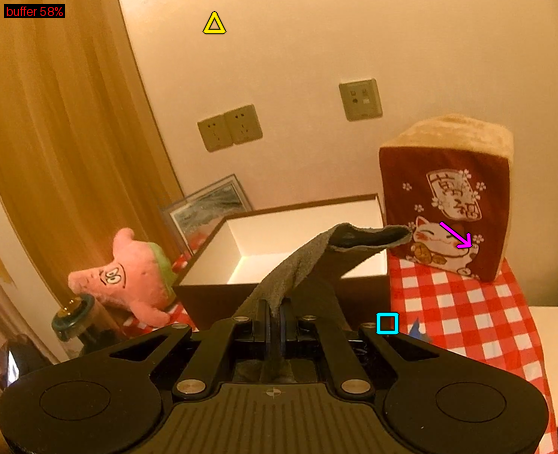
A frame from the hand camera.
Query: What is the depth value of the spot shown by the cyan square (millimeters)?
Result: 363
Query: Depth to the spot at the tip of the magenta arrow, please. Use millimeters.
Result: 379
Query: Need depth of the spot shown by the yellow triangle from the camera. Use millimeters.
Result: 552
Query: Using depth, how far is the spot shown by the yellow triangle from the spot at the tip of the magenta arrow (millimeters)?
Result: 732
